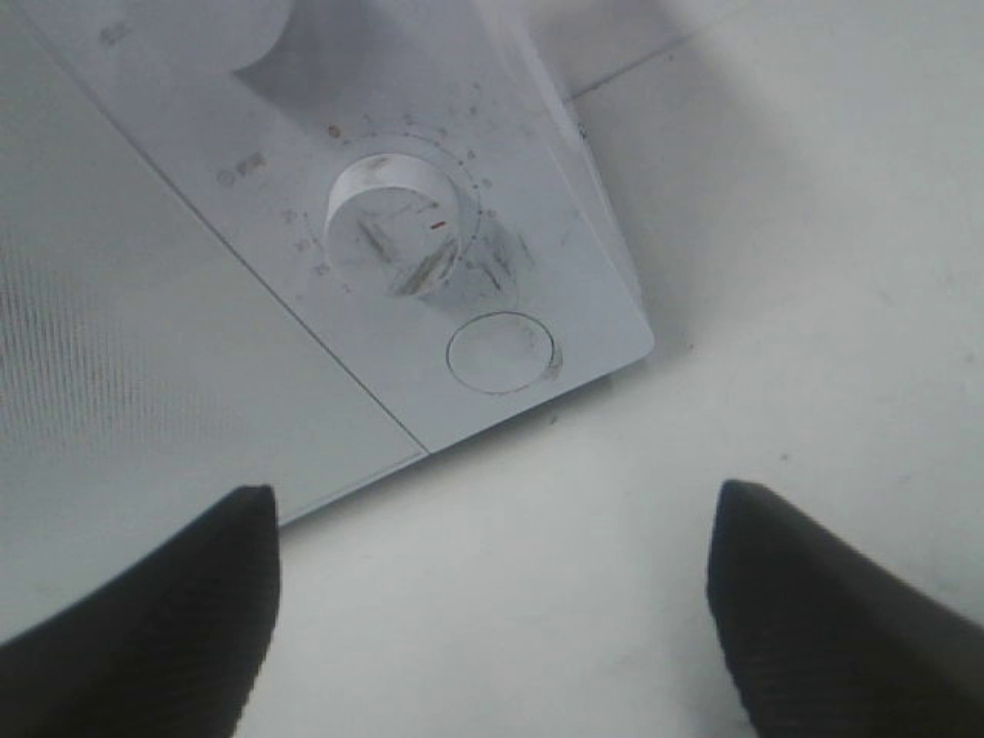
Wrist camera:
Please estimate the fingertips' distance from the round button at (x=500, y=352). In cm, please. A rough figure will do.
14 centimeters

